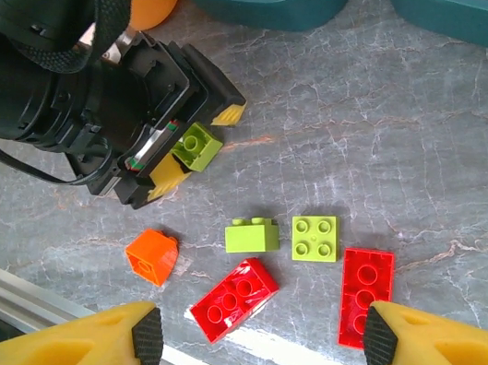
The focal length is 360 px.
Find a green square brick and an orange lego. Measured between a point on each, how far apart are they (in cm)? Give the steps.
Green square brick: at (196, 147), depth ≈ 29.4 cm
Orange lego: at (151, 254), depth ≈ 29.5 cm
Offset in the image plane ≈ 9.5 cm
Depth offset = 29.5 − 29.4 = 0.1 cm
Total distance = √(offset in the image plane² + depth offset²) = √(9.5² + 0.1²) = 9.5 cm
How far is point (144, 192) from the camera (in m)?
0.252
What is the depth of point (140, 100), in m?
0.204
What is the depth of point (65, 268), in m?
0.363
